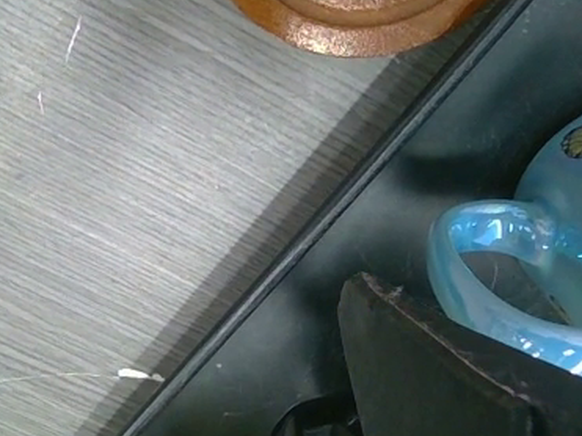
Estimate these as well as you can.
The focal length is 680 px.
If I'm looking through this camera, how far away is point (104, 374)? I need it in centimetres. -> 29.0 cm
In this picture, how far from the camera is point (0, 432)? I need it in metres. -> 0.298 m
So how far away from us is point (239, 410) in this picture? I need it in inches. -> 12.1 in
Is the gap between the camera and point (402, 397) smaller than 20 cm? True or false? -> True
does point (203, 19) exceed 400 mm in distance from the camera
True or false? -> False
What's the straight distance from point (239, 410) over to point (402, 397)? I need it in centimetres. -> 20.3 cm
